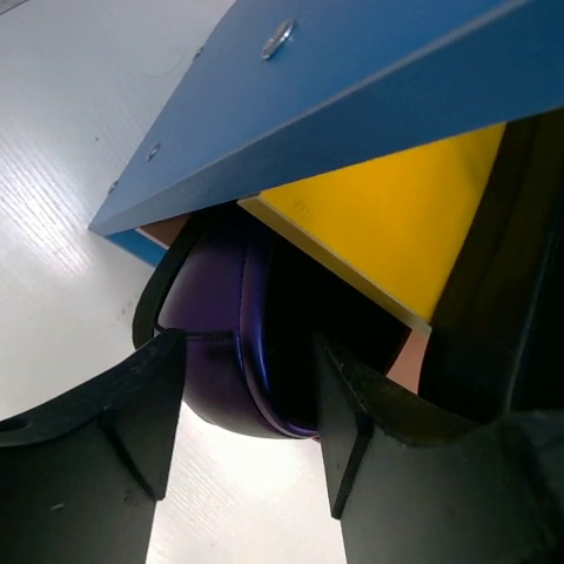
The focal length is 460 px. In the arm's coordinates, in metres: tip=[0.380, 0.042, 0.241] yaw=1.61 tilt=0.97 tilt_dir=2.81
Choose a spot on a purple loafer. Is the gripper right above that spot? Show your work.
Purple loafer: pixel (215, 294)
Where the gripper would land: (247, 338)
Gap right in the image ≈ -0.004 m
Gap up in the image ≈ 0.014 m
Image right, in the arm's axes = (cos(yaw), sin(yaw)) = (cos(1.61), sin(1.61)) = (-0.039, 0.999)
Image up, in the arm's axes = (-sin(yaw), cos(yaw)) = (-0.999, -0.039)
Move = gap right × image right + gap up × image up = -0.004 × (-0.039, 0.999) + 0.014 × (-0.999, -0.039) = (-0.014, -0.005) m
Goal = tip + move = (0.380, 0.042) + (-0.014, -0.005) = (0.366, 0.037) m
Length of the move = √((-0.014)² + (-0.005)²) = 0.015 m
Lined up (within 0.02 m)? 0.015 < 0.02, so yes
